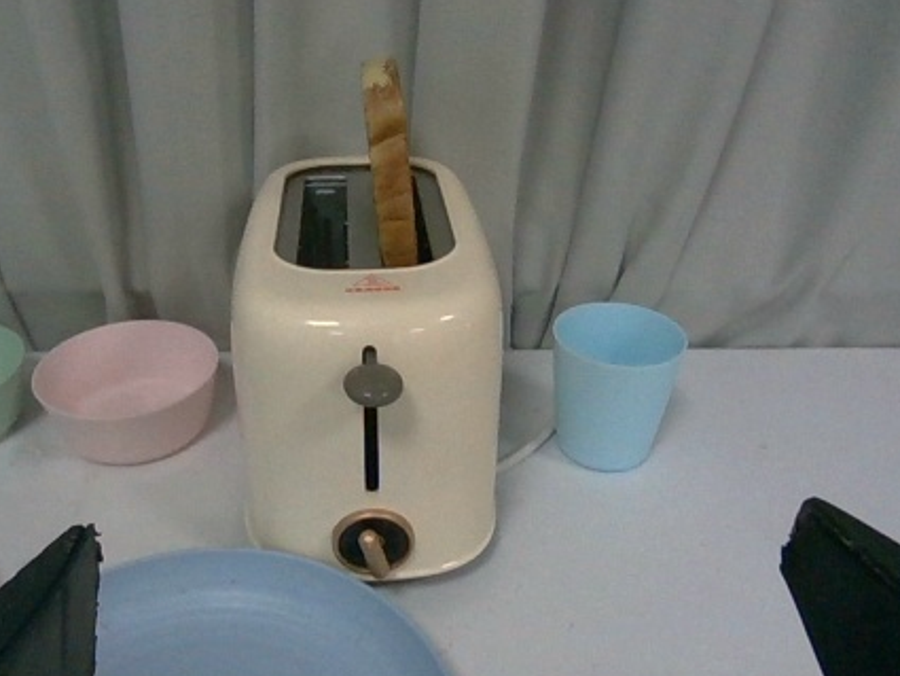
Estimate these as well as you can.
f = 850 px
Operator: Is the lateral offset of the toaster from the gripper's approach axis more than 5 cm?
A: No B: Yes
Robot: B
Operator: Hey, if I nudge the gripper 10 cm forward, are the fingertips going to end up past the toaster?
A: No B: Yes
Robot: A
